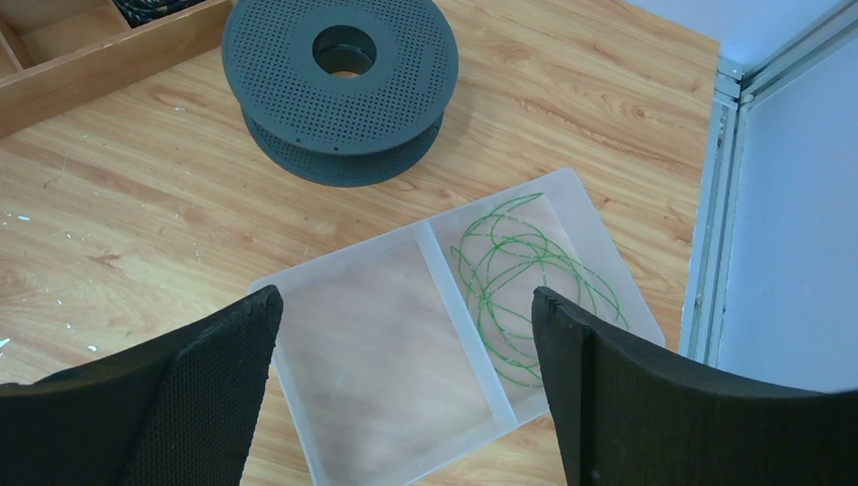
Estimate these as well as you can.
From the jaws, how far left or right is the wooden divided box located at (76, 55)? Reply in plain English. Seen from the wrist camera, the wooden divided box is offset from the fingertips by 27.9 cm left.
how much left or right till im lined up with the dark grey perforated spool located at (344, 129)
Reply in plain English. Centering the tool tip on the dark grey perforated spool calls for a sideways translation of 5.9 cm left.
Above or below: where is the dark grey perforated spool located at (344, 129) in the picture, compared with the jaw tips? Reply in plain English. The dark grey perforated spool located at (344, 129) appears above the jaw tips in the picture.
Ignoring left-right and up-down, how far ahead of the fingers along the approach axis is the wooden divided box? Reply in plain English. Moving straight along its axis, the tool tip reaches the level of the wooden divided box after 25.9 cm.
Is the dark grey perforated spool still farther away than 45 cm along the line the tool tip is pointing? No.
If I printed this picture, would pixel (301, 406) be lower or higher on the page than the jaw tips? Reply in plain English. In the picture, pixel (301, 406) appears lower than the jaw tips.
